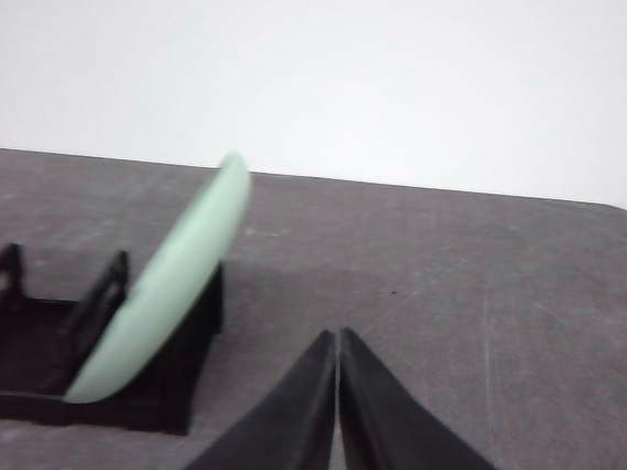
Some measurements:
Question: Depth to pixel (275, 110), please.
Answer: Around 72.7 cm.

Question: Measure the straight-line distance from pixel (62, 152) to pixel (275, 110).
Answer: Somewhere around 33.6 cm.

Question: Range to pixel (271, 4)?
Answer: Maybe 66.5 cm.

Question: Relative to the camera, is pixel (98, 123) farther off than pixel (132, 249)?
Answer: yes

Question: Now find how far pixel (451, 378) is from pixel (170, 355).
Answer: About 22.5 cm.

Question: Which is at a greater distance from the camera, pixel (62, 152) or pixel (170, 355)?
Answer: pixel (62, 152)

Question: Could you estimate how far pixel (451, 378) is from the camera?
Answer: Close to 40.9 cm.

